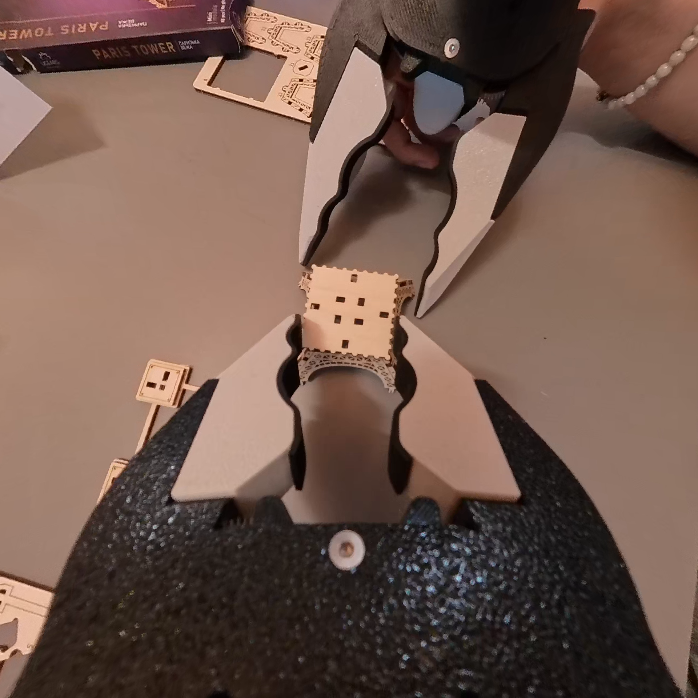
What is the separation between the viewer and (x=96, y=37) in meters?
0.211

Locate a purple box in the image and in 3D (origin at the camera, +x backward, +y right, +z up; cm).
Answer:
(113, 34), at (-21.2, -17.0, 22.7)

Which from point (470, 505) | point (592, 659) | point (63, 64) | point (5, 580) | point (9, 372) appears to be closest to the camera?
point (592, 659)

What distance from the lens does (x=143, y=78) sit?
225 millimetres

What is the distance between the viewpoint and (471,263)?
194mm

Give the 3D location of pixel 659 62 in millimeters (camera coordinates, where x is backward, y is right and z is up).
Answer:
(-168, 178, 165)

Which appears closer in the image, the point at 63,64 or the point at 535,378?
the point at 535,378

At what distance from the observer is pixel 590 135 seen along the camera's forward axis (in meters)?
0.215

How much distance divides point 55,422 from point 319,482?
15.9 cm

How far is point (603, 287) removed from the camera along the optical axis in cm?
19.0

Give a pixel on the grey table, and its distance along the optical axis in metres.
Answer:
(151, 226), 0.199 metres

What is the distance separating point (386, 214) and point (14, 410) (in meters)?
0.259

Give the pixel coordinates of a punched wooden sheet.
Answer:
(264, 56)

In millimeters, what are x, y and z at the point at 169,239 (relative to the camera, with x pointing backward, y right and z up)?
(-197, -121, 74)

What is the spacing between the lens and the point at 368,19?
12.2cm

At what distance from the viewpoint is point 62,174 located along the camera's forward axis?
0.679 feet

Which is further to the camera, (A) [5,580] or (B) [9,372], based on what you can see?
(B) [9,372]

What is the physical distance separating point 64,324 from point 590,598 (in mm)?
264

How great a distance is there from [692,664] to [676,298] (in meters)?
0.207

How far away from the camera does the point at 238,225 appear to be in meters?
0.200
